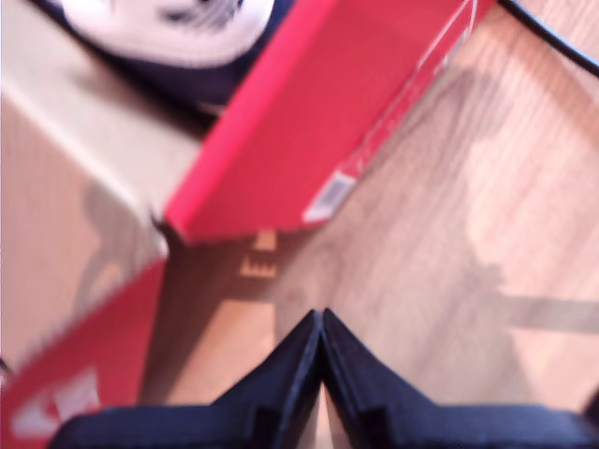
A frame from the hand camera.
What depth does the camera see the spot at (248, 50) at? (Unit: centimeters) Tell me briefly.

The spot at (248, 50) sits 11.6 cm from the camera.

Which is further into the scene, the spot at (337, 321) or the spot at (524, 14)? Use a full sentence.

Of the spot at (337, 321) and the spot at (524, 14), the camera is farther from the spot at (524, 14).

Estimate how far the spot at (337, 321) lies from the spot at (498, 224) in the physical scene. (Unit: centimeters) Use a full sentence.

The 3D distance between the spot at (498, 224) and the spot at (337, 321) comes to 8.4 cm.

